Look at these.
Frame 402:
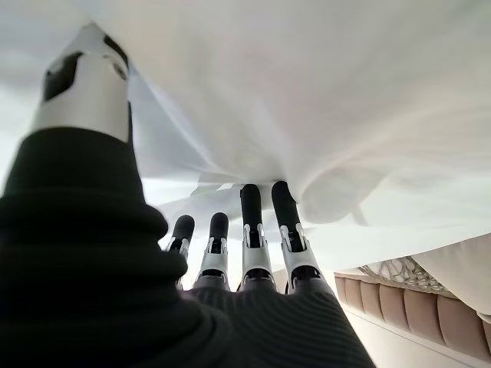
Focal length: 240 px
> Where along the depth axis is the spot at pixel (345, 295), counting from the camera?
The spot at pixel (345, 295) sits about 1.51 m away.
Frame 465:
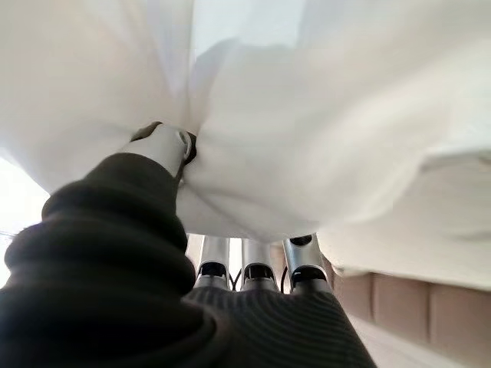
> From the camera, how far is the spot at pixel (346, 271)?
About 0.89 m.
